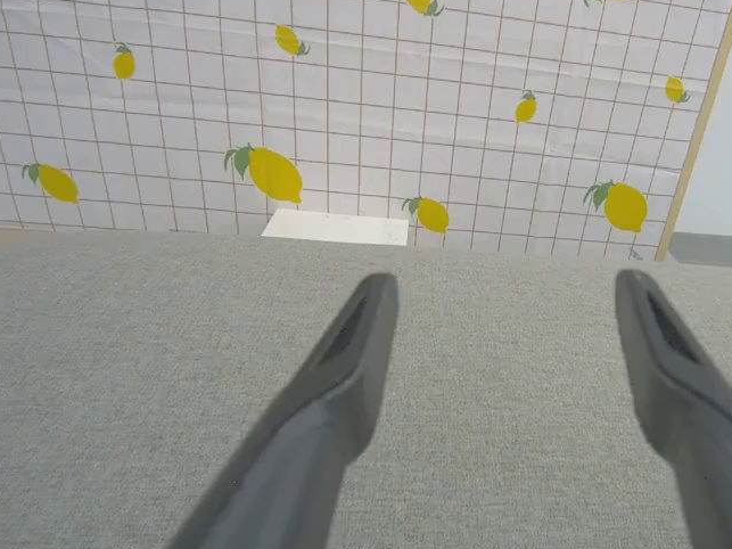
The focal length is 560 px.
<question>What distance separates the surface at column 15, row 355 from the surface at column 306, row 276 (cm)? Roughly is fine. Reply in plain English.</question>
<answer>~16 cm</answer>
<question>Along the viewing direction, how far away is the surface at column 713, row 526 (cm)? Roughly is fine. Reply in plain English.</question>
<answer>8 cm, roughly.</answer>
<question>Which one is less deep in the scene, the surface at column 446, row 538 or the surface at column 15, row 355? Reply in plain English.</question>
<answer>the surface at column 446, row 538</answer>
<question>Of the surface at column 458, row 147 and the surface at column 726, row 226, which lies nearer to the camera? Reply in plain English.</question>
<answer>It looks like the surface at column 458, row 147 is nearer.</answer>
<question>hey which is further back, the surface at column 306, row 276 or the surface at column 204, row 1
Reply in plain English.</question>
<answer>The surface at column 204, row 1.</answer>
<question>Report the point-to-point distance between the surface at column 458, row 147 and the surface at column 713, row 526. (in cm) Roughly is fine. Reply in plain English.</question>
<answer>Straight line: 86 cm.</answer>
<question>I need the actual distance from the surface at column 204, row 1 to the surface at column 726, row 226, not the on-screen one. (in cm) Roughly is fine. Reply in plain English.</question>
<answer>About 107 cm.</answer>
